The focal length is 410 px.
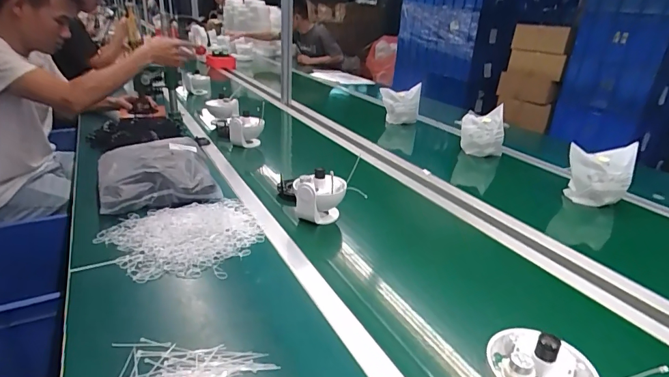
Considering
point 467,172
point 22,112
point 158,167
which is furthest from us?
point 467,172

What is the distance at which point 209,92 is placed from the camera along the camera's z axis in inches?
80.53

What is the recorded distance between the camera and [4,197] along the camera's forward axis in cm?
127.9

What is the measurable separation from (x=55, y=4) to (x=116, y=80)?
12.51 inches

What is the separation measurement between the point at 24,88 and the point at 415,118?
1383 millimetres

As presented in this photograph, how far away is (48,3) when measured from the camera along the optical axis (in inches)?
43.72

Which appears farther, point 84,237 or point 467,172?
point 467,172

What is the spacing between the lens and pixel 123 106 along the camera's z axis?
1.48 metres

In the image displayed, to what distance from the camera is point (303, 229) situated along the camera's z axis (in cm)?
93.3

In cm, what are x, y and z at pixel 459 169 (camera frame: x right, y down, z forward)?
(44.2, -6.7, 145.7)

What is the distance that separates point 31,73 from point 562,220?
149.8 cm

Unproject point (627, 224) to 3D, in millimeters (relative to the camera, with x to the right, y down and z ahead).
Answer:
(754, 92, 1055)

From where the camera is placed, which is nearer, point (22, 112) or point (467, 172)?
point (22, 112)

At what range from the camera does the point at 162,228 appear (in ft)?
2.69

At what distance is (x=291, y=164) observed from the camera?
1.51m

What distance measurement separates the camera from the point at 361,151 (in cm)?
143.7

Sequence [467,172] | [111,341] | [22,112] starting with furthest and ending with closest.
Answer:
1. [467,172]
2. [22,112]
3. [111,341]

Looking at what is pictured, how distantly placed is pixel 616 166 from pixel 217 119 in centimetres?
135.5

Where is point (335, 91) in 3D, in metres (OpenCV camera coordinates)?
(0.007, -0.646, 2.725)

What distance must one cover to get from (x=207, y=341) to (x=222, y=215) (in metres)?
0.35

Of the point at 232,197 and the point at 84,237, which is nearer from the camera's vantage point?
the point at 84,237

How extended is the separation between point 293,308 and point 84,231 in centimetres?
48.8

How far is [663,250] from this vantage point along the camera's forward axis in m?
1.03
